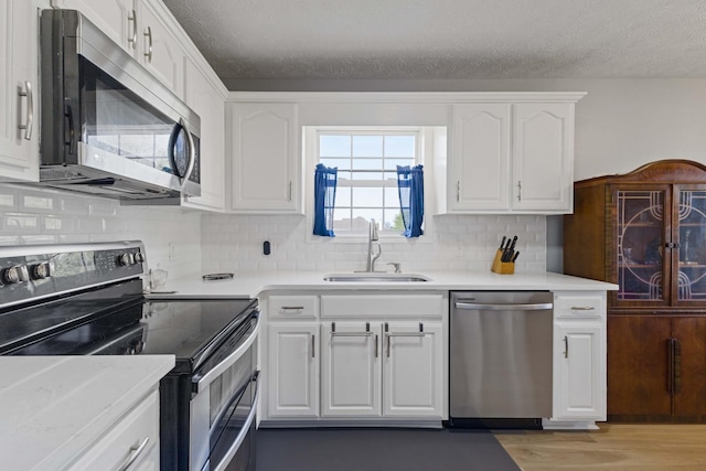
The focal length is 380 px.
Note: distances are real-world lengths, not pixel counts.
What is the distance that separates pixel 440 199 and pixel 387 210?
46cm

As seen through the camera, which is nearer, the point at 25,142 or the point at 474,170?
the point at 25,142

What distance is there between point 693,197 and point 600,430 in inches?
63.2

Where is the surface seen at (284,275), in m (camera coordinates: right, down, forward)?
(-0.49, 0.28, 2.69)

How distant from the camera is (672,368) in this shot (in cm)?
243

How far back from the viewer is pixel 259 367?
7.32 feet

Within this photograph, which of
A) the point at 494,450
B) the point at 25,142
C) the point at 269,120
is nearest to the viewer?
the point at 25,142

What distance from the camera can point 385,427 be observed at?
7.78 ft

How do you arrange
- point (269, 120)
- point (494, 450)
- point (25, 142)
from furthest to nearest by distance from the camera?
1. point (269, 120)
2. point (494, 450)
3. point (25, 142)

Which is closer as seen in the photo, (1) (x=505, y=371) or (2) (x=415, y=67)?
(1) (x=505, y=371)

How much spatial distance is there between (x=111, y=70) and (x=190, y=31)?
1375 mm

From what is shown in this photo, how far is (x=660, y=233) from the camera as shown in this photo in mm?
2443

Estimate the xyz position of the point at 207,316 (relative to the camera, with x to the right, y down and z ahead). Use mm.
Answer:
(-573, 318, 1497)

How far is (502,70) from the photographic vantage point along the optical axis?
282cm

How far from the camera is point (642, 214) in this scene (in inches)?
96.2

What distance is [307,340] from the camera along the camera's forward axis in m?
2.30

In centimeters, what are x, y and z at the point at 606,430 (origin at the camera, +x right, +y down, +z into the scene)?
(159, 123, 238)

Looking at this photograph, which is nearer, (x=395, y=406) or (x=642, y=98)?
(x=395, y=406)

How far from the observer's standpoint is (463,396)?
230 centimetres

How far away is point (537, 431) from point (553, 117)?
2.07 metres

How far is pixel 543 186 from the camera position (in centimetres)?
264

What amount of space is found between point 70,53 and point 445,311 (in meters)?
2.08

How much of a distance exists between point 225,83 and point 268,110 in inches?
25.3
